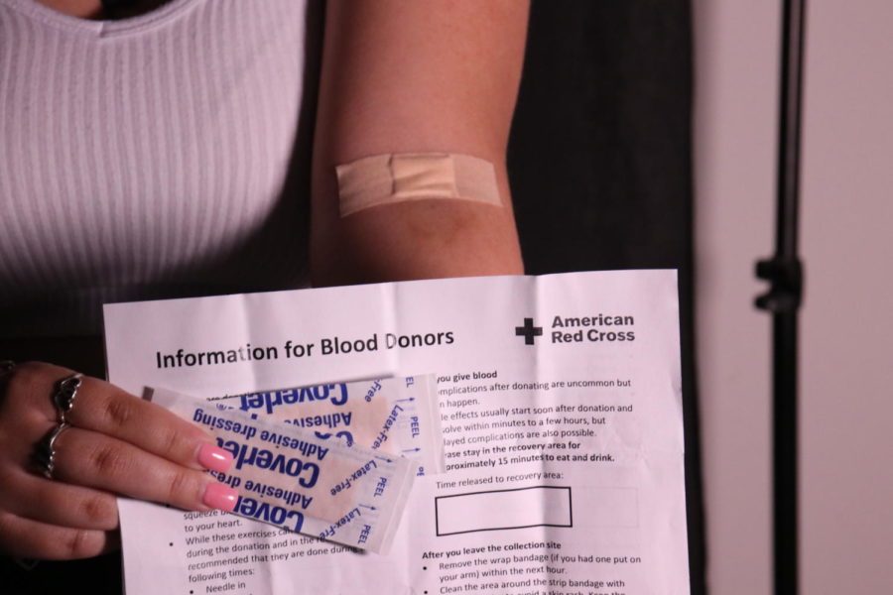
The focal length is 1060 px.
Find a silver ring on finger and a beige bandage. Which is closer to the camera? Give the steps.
Silver ring on finger: pixel (49, 450), depth ≈ 37.3 cm
Beige bandage: pixel (415, 178), depth ≈ 46.5 cm
Depths: 37.3 < 46.5
Closer to the camera: silver ring on finger
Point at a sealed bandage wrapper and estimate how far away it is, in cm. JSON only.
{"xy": [304, 476], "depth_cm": 37.6}
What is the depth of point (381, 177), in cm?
46.7
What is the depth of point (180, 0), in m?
0.486
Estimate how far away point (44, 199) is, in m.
0.477
